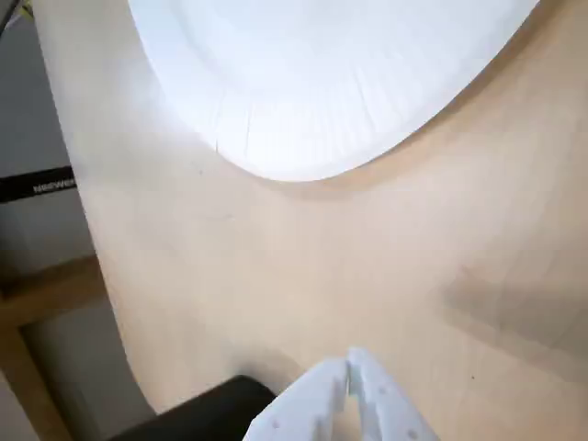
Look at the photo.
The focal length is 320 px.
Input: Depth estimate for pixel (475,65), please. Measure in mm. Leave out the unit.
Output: 71
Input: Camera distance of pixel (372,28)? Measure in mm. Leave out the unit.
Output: 84
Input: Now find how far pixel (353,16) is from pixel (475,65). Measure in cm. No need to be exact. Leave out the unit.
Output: 4
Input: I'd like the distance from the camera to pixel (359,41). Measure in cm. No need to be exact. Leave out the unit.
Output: 9
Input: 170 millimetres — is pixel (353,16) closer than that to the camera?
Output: Yes
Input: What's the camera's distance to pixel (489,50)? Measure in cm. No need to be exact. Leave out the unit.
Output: 7
